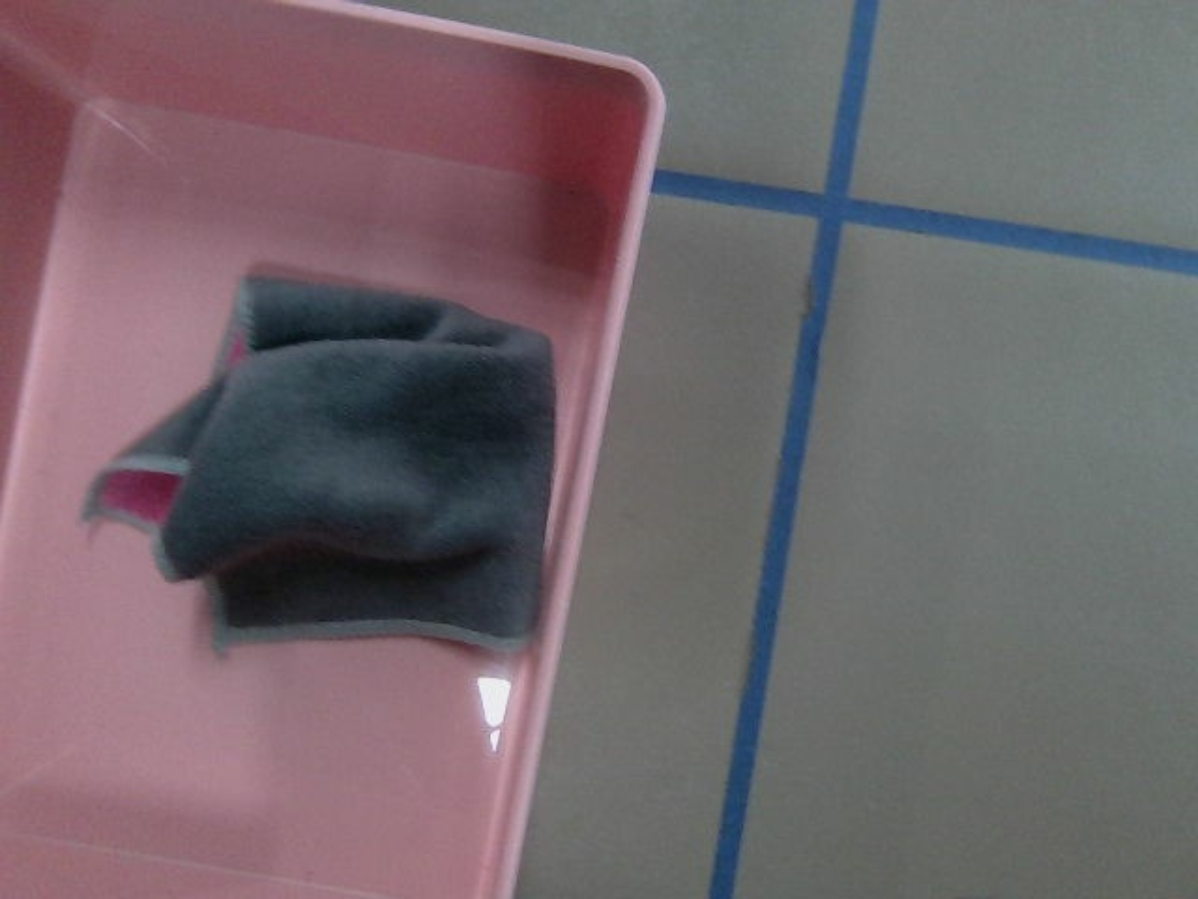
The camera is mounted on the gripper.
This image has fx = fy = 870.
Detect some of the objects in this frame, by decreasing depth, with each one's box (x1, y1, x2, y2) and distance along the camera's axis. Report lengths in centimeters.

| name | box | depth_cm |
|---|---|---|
| pink plastic bin | [0, 0, 663, 899] | 35.4 |
| gray cloth | [88, 279, 554, 648] | 32.2 |

